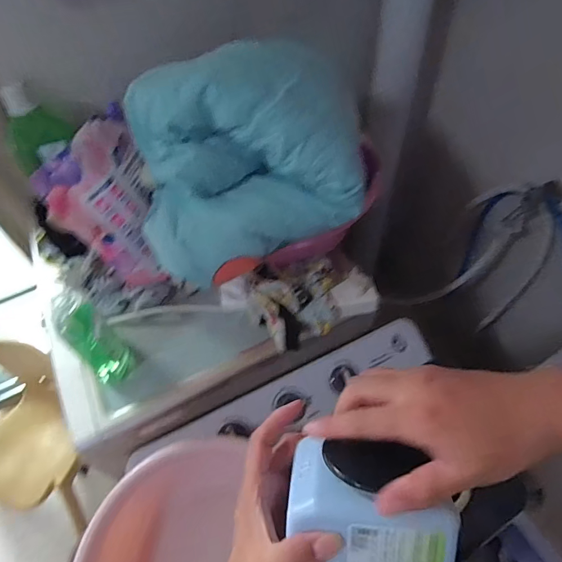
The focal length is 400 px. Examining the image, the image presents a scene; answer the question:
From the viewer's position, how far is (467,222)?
1.138 meters

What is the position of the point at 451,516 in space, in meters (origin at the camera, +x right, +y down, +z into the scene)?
(0.103, 0.142, 0.241)

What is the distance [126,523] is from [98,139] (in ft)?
1.829

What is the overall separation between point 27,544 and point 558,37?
6.486ft

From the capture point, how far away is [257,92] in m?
0.495

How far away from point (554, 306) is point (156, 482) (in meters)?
0.952

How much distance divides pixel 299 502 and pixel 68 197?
52.2cm

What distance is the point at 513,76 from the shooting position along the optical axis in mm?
874

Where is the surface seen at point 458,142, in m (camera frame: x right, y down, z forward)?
(0.463, -0.360, 1.044)

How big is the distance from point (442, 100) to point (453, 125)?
69 mm

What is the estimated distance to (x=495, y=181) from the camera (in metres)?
1.009

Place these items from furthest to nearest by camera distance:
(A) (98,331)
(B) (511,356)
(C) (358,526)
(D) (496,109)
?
(B) (511,356), (D) (496,109), (A) (98,331), (C) (358,526)

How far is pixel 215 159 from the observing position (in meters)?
0.557

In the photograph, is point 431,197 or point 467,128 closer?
point 467,128

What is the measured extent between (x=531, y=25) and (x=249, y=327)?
32.30 inches

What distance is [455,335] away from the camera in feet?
4.244

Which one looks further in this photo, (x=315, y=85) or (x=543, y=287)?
(x=543, y=287)

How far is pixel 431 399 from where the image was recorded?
0.249m

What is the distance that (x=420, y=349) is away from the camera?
2.501ft

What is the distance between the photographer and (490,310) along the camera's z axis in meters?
1.136

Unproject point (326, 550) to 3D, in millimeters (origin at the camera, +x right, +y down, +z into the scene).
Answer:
(28, 165, 245)

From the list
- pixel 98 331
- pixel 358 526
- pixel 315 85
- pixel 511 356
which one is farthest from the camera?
pixel 511 356
